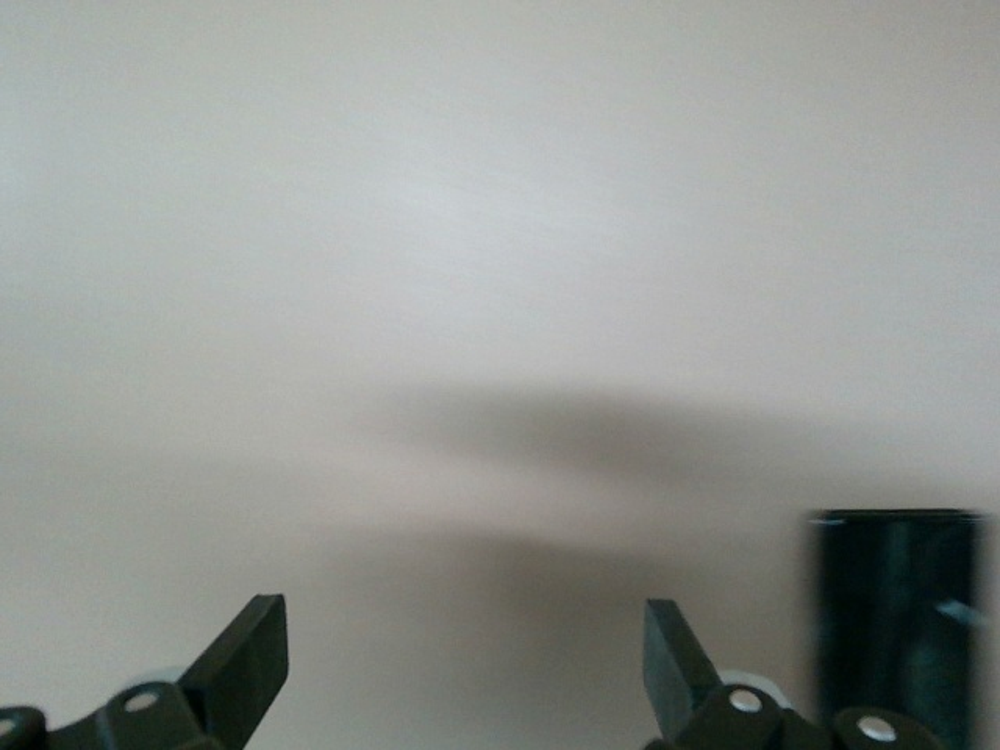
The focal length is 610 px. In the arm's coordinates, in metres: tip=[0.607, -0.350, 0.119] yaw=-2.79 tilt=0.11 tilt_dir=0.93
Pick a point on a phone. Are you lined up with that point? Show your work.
Phone: pixel (900, 624)
Going straight down, the gripper lands at: (507, 473)
Gap right in the image ≈ 0.176 m
Gap up in the image ≈ -0.066 m
Image right, in the arm's axes = (cos(yaw), sin(yaw)) = (cos(-2.79), sin(-2.79)) = (-0.939, -0.344)
Image up, in the arm's axes = (-sin(yaw), cos(yaw)) = (0.344, -0.939)
Move = gap right · image right + gap up · image up = 0.176 · (-0.939, -0.344) + (-0.066) · (0.344, -0.939) = (-0.188, 0.001) m
Goal = tip + move = (0.607, -0.350) + (-0.188, 0.001) = (0.419, -0.349) m
Length of the move = √((-0.188)² + 0.001²) = 0.188 m
Lined up (within 0.02 m)? 0.188 ≥ 0.02, so no
